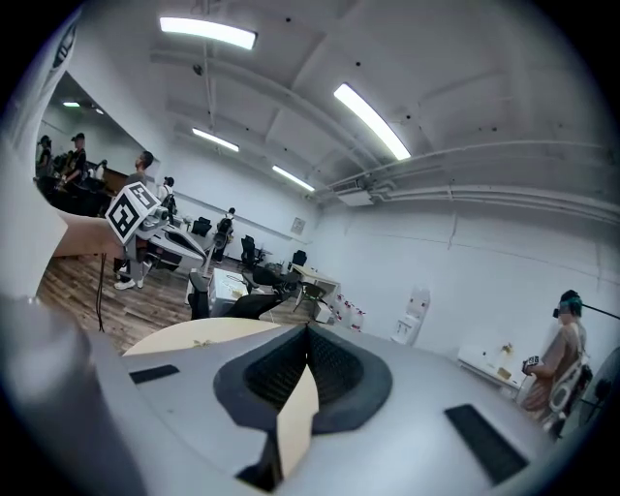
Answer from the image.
the point at (335, 234) depth (from camera) ... 4.24 metres
the point at (280, 248) depth (from camera) ... 4.93 metres
the point at (418, 333) depth (from camera) ... 1.73 metres
the point at (364, 140) depth (from camera) ... 2.27 metres
